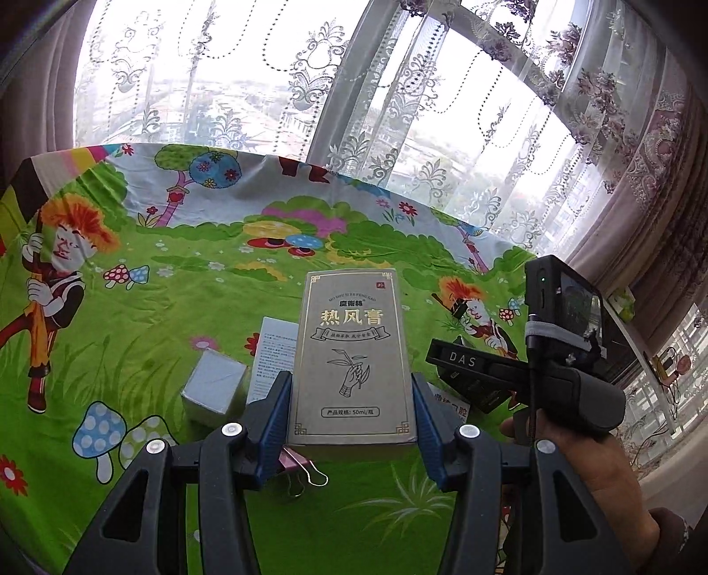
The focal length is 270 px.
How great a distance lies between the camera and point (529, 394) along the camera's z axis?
0.13 meters

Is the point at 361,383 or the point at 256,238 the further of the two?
the point at 256,238

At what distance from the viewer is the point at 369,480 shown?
0.599 ft

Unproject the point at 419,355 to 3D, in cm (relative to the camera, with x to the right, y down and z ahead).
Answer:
(8.1, 5.7, 30.2)

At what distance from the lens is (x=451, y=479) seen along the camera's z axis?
6.4 cm

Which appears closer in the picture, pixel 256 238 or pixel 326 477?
pixel 326 477

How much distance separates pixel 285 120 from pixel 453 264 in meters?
0.46

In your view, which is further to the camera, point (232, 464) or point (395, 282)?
point (395, 282)

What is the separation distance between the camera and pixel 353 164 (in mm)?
520

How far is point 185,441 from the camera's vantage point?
154 millimetres

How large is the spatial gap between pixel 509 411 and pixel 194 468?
342 mm

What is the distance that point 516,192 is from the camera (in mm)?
619

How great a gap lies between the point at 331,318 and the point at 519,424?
151mm

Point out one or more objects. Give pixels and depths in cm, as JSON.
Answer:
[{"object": "tall grey box", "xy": [352, 358], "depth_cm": 11.6}, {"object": "green cartoon tablecloth", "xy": [133, 319], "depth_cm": 20.2}]

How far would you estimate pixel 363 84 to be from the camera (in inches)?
16.55

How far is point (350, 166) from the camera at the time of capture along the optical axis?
0.52 meters

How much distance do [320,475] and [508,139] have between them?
2.496 feet

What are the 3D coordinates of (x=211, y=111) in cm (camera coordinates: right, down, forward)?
(-27.4, -38.7, 38.8)
